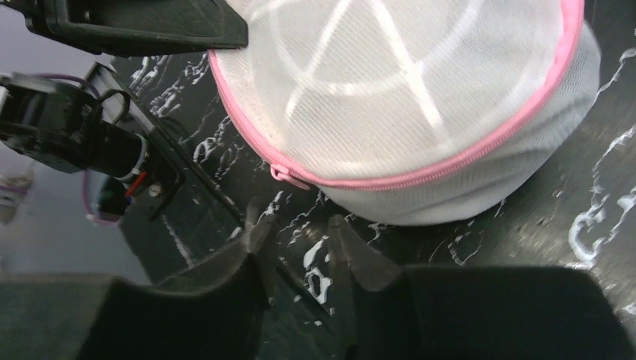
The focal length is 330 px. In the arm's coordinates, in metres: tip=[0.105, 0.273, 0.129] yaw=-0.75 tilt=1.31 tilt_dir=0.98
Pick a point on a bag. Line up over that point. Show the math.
Bag: at (405, 103)
Where the gripper would land: (385, 257)
Error right in the image ≈ 0.057 m
Error up in the image ≈ 0.031 m
Image right, in the arm's axes = (cos(yaw), sin(yaw)) = (cos(-0.75), sin(-0.75)) = (0.732, -0.682)
Image up, in the arm's axes = (-sin(yaw), cos(yaw)) = (0.682, 0.732)
Move = error right × image right + error up × image up = 0.057 × (0.732, -0.682) + 0.031 × (0.682, 0.732) = (0.063, -0.016) m
New position = tip + move = (0.105, 0.273) + (0.063, -0.016) = (0.168, 0.257) m
Distance to move = √(0.063² + (-0.016)²) = 0.065 m
Lined up to begin with (within 0.02 m)? 0.065 ≥ 0.02, so no
